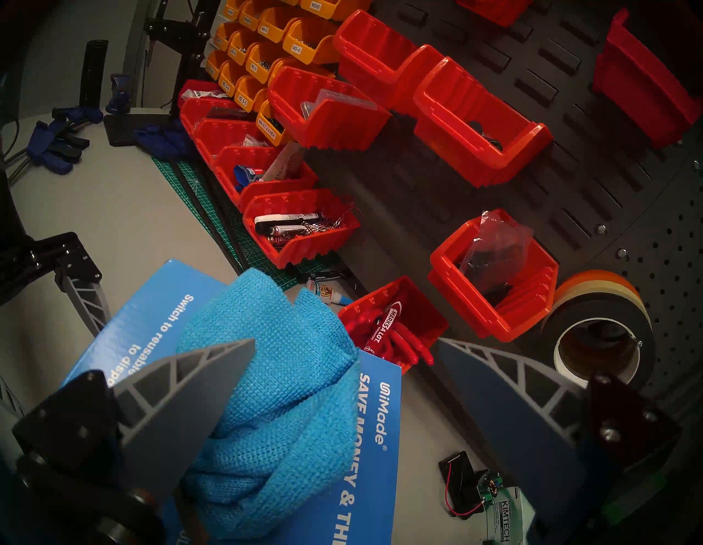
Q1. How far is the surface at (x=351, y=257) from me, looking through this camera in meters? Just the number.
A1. 0.492

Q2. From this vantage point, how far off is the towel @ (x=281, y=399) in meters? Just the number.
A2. 0.112

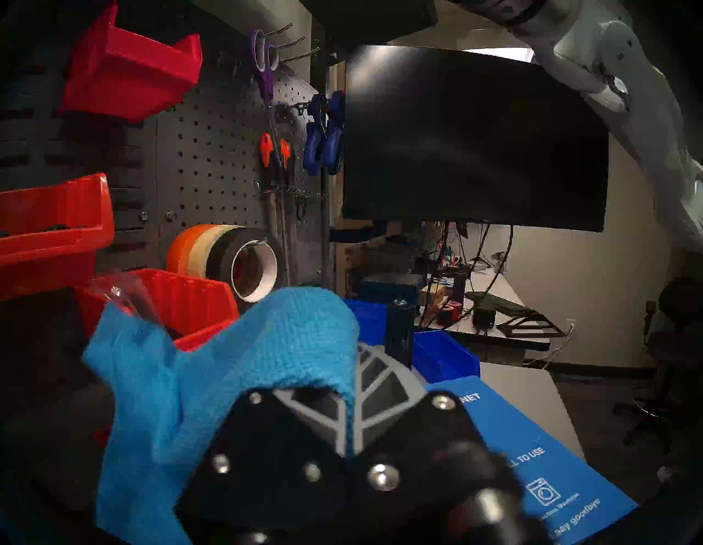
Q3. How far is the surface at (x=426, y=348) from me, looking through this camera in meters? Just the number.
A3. 0.747

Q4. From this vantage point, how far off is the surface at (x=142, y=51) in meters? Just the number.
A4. 0.160

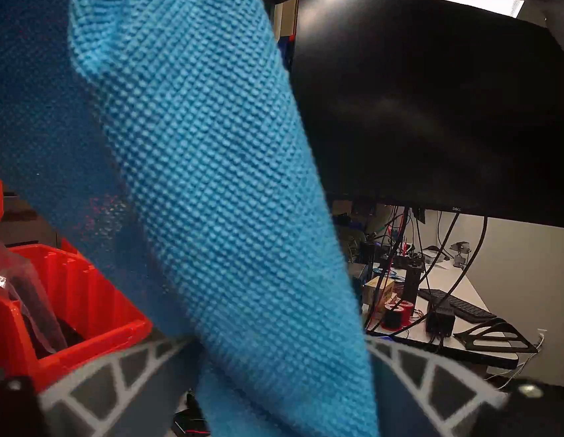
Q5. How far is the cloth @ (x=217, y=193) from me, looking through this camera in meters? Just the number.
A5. 0.077

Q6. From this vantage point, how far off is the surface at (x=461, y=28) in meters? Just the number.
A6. 0.505

